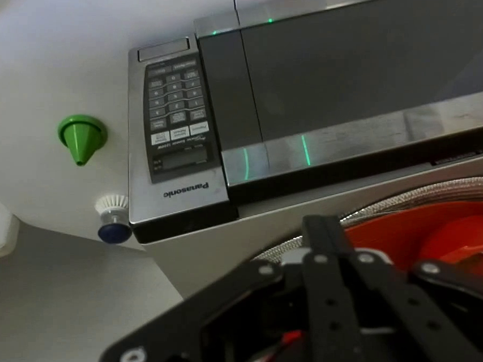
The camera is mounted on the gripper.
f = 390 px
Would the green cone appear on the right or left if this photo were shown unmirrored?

left

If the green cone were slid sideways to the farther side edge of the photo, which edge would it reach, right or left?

right

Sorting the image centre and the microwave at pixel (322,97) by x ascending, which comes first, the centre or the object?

the centre

